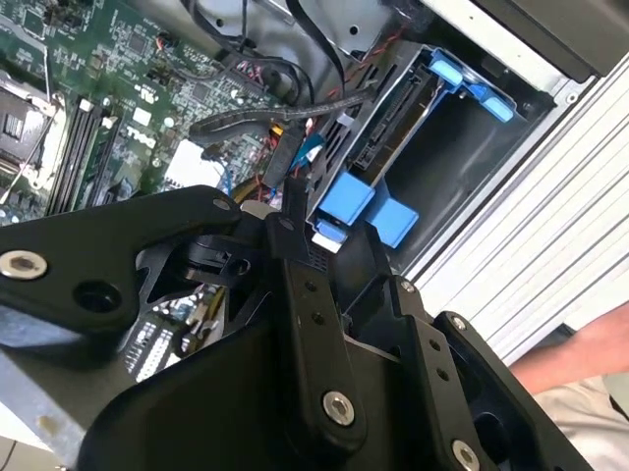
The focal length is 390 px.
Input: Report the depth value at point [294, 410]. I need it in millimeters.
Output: roughly 64 mm
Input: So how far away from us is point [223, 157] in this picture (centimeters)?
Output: roughly 35.2 cm
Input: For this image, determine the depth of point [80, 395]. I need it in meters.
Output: roughly 0.062 m
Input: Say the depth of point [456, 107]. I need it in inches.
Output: roughly 11.3 in
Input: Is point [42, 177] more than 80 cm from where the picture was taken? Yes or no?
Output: no
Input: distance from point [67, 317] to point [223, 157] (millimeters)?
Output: roughly 306 mm
